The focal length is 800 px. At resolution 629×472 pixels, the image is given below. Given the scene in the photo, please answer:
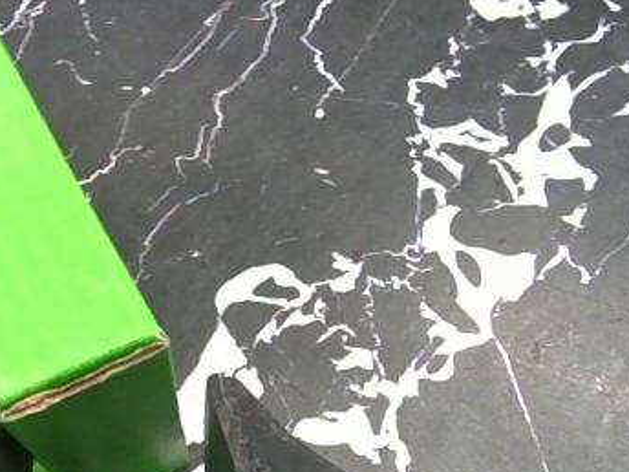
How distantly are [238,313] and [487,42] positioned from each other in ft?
0.332

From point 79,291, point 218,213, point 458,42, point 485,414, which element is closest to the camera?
point 79,291

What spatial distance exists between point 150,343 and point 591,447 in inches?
4.47

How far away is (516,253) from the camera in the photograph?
19.9cm

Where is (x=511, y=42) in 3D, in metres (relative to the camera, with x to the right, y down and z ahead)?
(0.050, -0.050, 0.228)

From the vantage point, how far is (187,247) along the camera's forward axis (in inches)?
7.69

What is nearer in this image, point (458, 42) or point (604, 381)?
point (604, 381)

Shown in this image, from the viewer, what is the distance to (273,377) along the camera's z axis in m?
0.181

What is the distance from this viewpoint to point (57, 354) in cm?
9.8

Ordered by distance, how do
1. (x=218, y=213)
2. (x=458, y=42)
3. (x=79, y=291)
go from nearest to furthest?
(x=79, y=291) < (x=218, y=213) < (x=458, y=42)

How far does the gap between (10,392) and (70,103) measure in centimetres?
13.5

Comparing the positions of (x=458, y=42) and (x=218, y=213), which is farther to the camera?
(x=458, y=42)

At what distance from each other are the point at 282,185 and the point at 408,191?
31 mm

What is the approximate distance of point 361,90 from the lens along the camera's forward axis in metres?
0.219

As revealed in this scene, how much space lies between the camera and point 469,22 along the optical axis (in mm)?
231

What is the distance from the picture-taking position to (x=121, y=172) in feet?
0.672

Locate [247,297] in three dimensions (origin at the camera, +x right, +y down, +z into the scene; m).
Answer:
(-0.016, 0.015, 0.190)

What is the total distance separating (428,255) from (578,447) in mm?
53

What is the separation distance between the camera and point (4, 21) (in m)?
0.228

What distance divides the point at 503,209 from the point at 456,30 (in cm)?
5.6

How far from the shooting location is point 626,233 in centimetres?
20.2

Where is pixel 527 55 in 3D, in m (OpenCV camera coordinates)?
(0.054, -0.047, 0.226)

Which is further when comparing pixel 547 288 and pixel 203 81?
pixel 203 81
